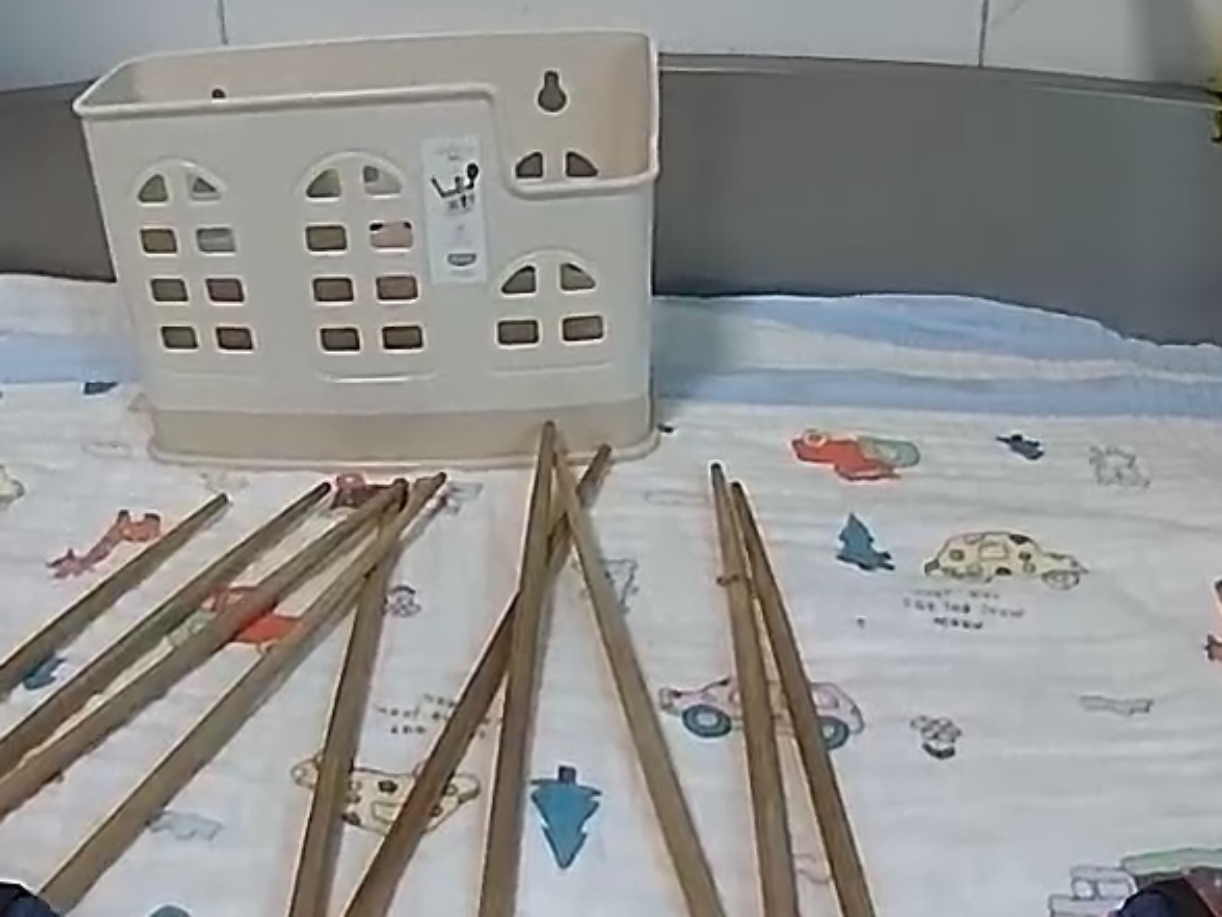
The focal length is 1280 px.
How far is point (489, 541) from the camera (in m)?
0.42
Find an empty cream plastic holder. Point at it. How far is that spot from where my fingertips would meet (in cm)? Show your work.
Where the fingertips would meet: at (584, 887), depth ≈ 12.9 cm
Empty cream plastic holder: at (368, 254), depth ≈ 41.6 cm
Forward = object depth - fingertip depth = 41.6 - 12.9 = 28.7 cm
Right of the fingertips ≈ -6.9 cm
Down from the fingertips ≈ -13.0 cm
Distance = √(forward² + right² + down²) = √(28.7² + (-6.9)² + (-13.0)²) = 32.3 cm
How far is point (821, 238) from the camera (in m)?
0.54
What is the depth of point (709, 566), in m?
0.41
